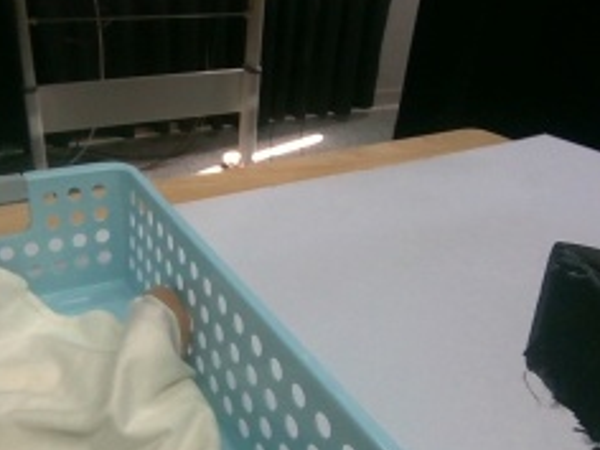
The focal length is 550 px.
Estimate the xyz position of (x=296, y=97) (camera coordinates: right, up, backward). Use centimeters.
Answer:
(-3.0, 60.2, -267.2)

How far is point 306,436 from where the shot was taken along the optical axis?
20.1 cm

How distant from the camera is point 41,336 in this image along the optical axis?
0.963 ft

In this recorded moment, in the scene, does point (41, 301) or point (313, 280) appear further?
point (313, 280)

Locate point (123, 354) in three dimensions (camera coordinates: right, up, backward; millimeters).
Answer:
(-78, -57, -233)

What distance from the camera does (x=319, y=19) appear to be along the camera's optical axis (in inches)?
99.97

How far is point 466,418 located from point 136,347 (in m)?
0.176

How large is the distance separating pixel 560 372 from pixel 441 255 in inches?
14.45

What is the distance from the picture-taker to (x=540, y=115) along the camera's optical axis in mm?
1378

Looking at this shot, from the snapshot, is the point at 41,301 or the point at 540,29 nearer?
the point at 41,301

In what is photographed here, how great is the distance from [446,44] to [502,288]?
50.73 inches

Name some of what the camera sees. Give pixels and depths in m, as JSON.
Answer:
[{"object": "basket wall", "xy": [278, 402], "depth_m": 0.214}, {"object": "cloth", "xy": [87, 430], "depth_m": 0.219}]

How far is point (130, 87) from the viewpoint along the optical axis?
1.797m

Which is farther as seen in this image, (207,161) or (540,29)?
(207,161)

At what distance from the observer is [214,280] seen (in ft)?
0.811

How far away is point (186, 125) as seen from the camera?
243.5 cm

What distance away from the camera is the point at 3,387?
0.808 ft

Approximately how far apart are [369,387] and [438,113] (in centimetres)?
146.1
